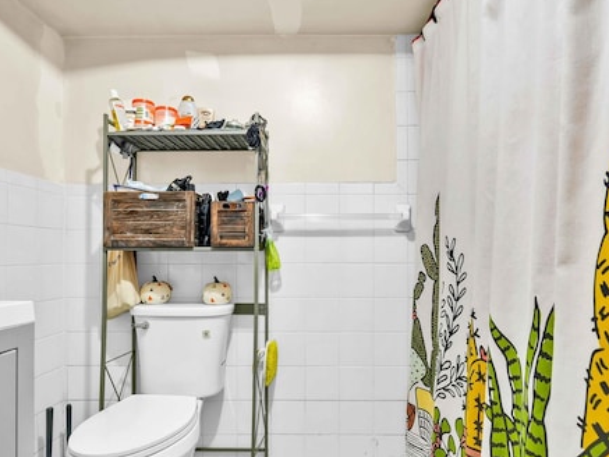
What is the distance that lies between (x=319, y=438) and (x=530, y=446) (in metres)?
1.42

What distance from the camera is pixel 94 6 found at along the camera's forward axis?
183 centimetres

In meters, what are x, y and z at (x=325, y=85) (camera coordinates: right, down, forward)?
(0.11, -0.68, 1.98)

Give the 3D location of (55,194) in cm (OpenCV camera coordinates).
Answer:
(-114, -15, 198)

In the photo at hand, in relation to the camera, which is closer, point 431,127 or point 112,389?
point 431,127

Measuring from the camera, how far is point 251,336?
1943 mm

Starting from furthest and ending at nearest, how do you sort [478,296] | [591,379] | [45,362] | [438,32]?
1. [45,362]
2. [438,32]
3. [478,296]
4. [591,379]

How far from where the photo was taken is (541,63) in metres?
0.75

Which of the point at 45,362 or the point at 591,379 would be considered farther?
the point at 45,362

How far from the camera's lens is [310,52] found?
199 cm

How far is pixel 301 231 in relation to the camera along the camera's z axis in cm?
196

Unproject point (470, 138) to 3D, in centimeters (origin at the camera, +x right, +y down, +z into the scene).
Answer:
(47, -25, 115)

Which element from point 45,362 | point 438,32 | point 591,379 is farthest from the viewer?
point 45,362

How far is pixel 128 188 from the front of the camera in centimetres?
177

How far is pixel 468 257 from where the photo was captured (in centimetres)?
116

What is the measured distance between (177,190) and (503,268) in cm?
137

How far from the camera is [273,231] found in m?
1.96

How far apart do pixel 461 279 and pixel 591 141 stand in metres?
0.69

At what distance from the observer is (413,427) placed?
5.72ft

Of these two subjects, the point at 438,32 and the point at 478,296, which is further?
the point at 438,32

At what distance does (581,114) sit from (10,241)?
1952 mm

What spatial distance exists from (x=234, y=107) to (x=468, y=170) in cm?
122

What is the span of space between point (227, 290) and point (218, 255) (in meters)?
0.18
